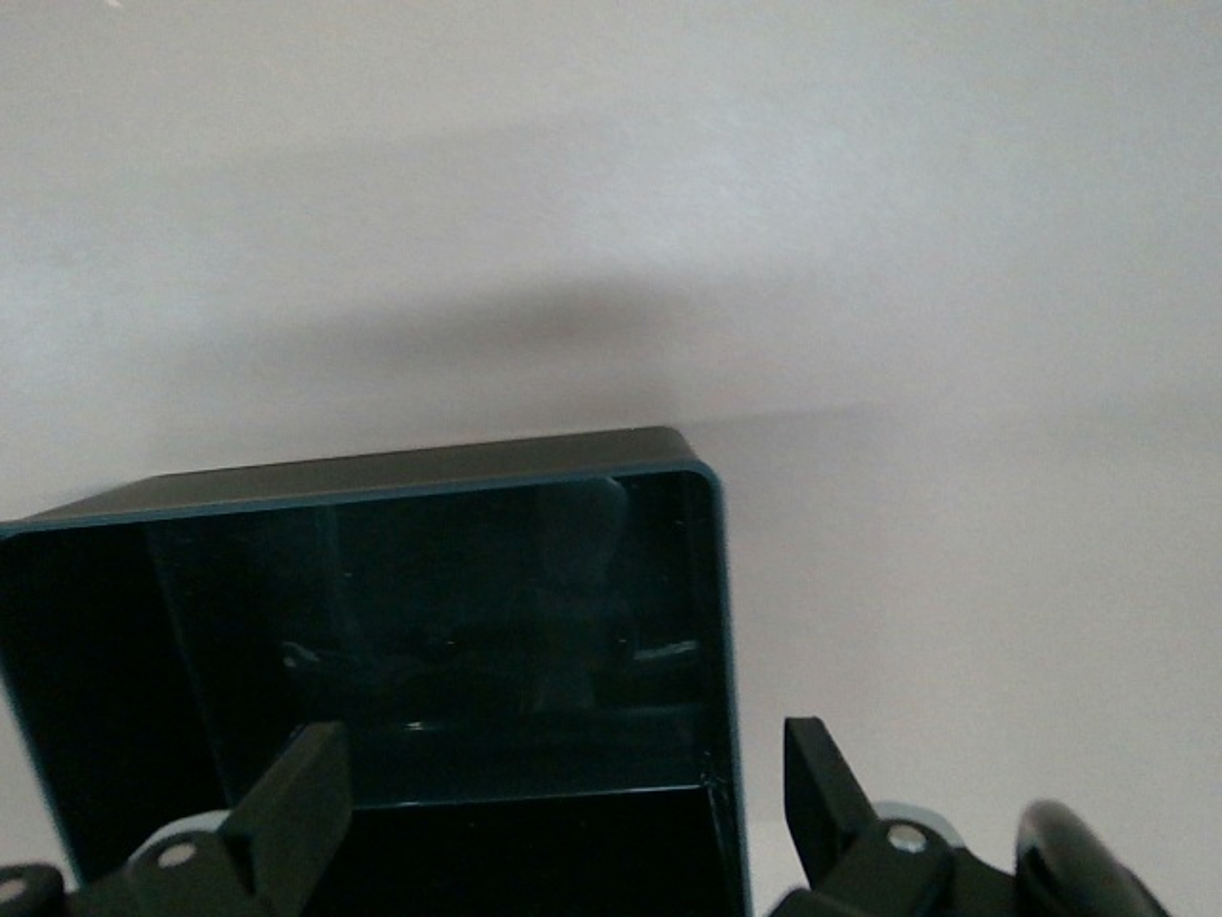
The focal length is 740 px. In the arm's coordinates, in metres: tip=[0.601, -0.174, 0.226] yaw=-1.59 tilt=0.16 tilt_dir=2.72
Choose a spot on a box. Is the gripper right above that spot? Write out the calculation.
Box: pixel (382, 629)
Going straight down, the gripper lands at: (619, 457)
Error right in the image ~ -0.137 m
Error up in the image ~ -0.103 m
Image right, in the arm's axes = (cos(yaw), sin(yaw)) = (cos(-1.59), sin(-1.59)) = (-0.019, -1.000)
Image up, in the arm's axes = (-sin(yaw), cos(yaw)) = (1.000, -0.019)
Move = error right * image right + error up * image up = -0.137 * (-0.019, -1.000) + (-0.103) * (1.000, -0.019) = (-0.100, 0.139) m
New position = tip + move = (0.601, -0.174) + (-0.100, 0.139) = (0.501, -0.035) m
Length of the move = sqrt((-0.100)**2 + 0.139**2) = 0.171 m
Lined up (within 0.02 m)? 0.171 >= 0.02, so no
